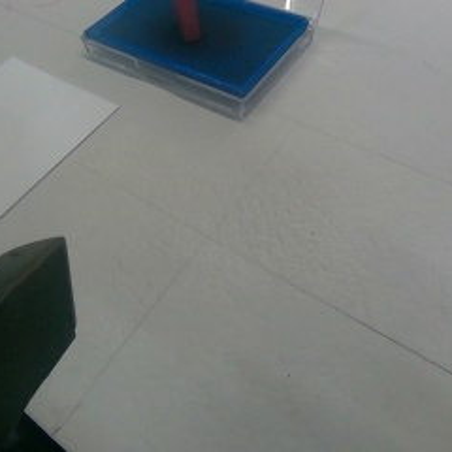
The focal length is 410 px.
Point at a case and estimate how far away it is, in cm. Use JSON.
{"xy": [234, 46], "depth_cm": 26.2}
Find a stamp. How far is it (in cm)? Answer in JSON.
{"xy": [185, 21], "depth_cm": 25.8}
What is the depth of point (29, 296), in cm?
7.3
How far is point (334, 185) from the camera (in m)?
0.217
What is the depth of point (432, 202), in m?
0.208
